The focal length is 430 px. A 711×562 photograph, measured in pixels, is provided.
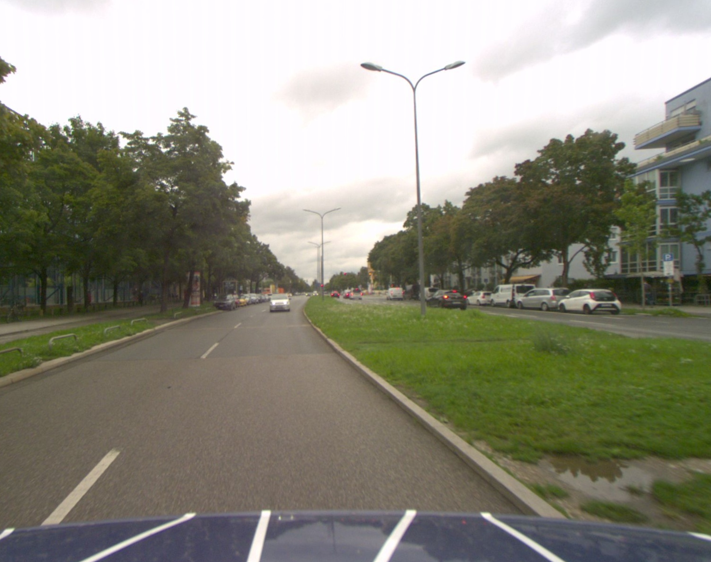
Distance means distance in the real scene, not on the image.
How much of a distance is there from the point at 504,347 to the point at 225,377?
695 centimetres

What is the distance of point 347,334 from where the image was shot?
13.1 meters

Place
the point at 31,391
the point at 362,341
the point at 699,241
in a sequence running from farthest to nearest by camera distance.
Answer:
the point at 699,241, the point at 362,341, the point at 31,391

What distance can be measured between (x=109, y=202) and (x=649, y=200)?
35.8 metres

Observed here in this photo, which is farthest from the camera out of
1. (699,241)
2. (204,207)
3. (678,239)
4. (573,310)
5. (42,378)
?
(678,239)

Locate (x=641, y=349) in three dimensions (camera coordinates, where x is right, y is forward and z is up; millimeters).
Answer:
(5363, 9715, -1360)

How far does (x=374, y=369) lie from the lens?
7942 millimetres

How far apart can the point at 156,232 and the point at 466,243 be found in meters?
30.2

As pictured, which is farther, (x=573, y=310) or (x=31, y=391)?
(x=573, y=310)

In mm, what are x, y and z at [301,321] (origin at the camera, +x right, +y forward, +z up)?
(-3001, 21715, -2062)

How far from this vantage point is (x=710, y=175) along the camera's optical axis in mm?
36273

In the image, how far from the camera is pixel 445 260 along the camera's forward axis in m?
63.9

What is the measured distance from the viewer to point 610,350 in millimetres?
10103

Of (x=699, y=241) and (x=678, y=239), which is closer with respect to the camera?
(x=699, y=241)

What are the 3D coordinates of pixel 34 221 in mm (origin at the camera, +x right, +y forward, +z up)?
(-15256, 17707, 2862)

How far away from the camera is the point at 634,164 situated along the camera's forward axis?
37.3 m

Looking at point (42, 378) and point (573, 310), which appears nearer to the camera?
point (42, 378)

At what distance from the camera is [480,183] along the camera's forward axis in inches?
1756

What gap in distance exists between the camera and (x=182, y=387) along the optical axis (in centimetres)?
706

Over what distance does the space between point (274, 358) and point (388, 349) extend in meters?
2.80

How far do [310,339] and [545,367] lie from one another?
295 inches

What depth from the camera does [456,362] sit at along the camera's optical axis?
788 centimetres

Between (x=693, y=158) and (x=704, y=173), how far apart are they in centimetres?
134
